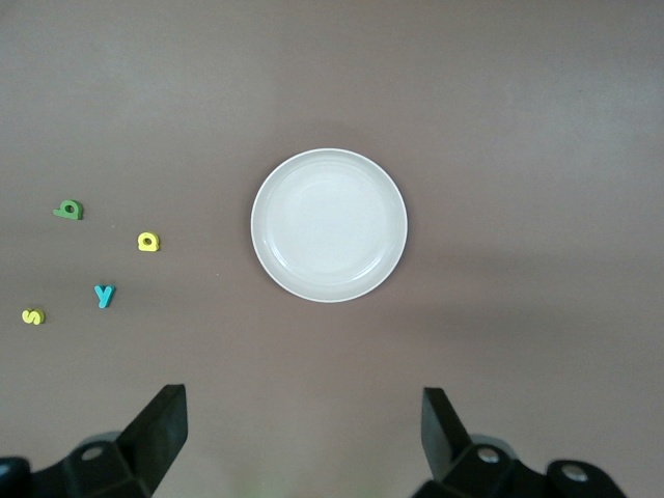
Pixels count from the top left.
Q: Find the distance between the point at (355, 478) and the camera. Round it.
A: Along the camera's viewing axis, the point at (355, 478) is 0.62 m out.
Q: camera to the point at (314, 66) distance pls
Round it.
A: The camera depth at the point at (314, 66) is 0.49 m.
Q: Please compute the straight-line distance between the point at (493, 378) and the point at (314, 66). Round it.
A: A string stretched from the point at (493, 378) to the point at (314, 66) would measure 0.49 m.
